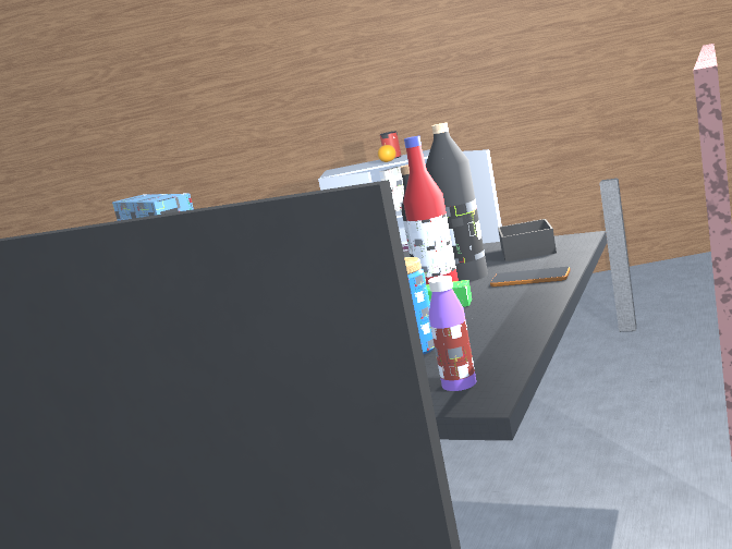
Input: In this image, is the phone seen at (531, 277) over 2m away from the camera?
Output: Nope
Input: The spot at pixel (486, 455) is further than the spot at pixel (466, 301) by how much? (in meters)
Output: ~0.97m
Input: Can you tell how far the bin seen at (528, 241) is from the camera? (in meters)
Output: ~1.57m
